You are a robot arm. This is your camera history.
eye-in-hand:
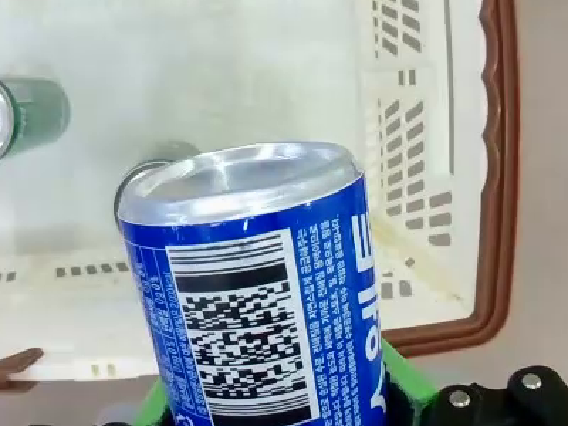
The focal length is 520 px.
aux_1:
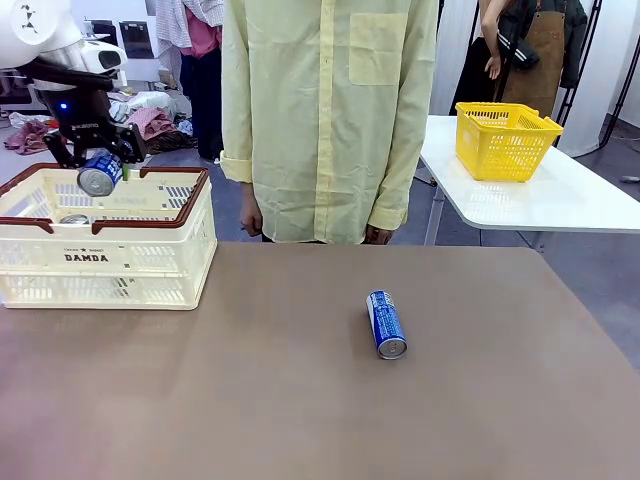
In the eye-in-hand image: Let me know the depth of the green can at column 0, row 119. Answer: About 24.4 cm
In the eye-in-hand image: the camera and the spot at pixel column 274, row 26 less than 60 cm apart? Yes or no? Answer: Yes
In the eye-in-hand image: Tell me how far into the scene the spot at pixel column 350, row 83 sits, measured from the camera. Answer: About 39.8 cm
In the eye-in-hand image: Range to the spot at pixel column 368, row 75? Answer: About 37.7 cm
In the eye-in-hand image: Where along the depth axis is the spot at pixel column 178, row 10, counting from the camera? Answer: About 36.7 cm
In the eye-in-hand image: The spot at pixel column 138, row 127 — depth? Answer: About 38.3 cm
